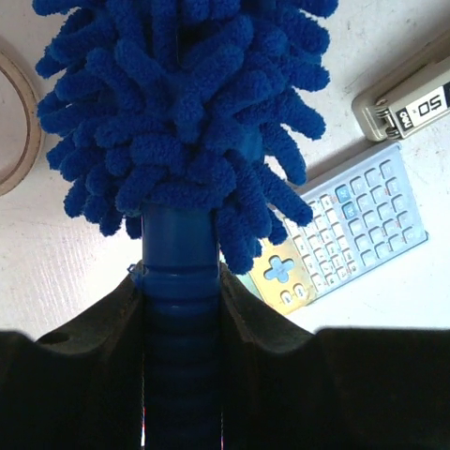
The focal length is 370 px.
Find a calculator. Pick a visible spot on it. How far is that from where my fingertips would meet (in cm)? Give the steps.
Where the fingertips would meet: pixel (181, 269), depth ≈ 14.9 cm
Calculator: pixel (366, 224), depth ≈ 24.3 cm
Ahead = object depth - fingertip depth = 24.3 - 14.9 = 9.4 cm
Right of the fingertips ≈ 12.1 cm
Down from the fingertips ≈ -1.8 cm
Straight-line distance = √(ahead² + right² + down²) = √(9.4² + 12.1² + (-1.8)²) = 15.4 cm
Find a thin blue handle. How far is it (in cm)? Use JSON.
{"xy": [180, 277], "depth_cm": 10.7}
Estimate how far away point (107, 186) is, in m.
0.110
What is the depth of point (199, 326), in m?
0.108
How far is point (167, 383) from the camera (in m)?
0.107
